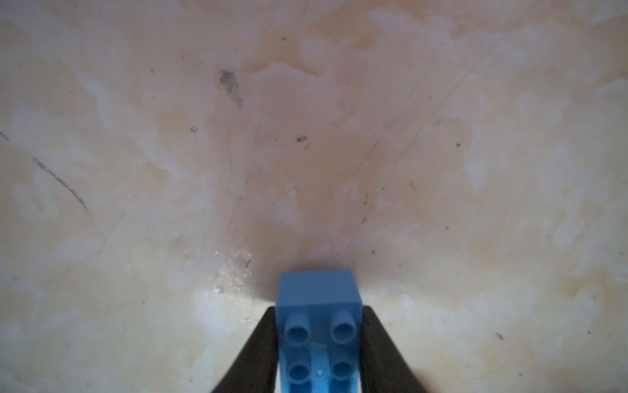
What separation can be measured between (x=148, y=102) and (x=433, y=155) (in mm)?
115

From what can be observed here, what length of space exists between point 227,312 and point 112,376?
6.3cm

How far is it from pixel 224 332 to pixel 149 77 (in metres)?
0.106

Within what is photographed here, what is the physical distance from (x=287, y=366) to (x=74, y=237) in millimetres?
97

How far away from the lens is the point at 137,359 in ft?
0.340

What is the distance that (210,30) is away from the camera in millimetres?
78

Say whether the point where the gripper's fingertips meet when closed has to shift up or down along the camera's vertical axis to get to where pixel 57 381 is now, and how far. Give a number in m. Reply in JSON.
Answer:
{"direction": "down", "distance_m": 0.031}

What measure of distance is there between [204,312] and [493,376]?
0.165 metres

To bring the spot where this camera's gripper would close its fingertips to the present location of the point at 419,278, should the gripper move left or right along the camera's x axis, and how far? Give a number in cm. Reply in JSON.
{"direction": "right", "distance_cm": 5.0}

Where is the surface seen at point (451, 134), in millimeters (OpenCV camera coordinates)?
(58, -24, 95)

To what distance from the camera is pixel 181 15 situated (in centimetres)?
7.6

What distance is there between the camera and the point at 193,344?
0.344 ft

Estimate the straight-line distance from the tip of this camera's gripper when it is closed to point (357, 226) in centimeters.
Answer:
4.1

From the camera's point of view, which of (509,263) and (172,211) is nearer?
(172,211)

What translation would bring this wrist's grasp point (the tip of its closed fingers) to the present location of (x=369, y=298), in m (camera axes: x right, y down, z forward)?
(0.026, -0.002, 0.013)

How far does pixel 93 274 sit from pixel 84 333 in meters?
0.028

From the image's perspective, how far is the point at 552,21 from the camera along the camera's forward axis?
8.9 cm

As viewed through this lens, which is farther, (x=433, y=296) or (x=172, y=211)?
(x=433, y=296)

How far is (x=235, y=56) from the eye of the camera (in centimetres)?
8.0

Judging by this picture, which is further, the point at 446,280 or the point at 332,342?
the point at 446,280

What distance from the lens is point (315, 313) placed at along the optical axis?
0.081 meters

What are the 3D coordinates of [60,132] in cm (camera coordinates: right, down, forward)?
(-9.4, -2.1, 8.0)

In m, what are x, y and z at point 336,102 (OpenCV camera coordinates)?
(0.008, -0.034, 0.087)

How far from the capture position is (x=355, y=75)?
8.6 centimetres

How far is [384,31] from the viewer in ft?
0.274
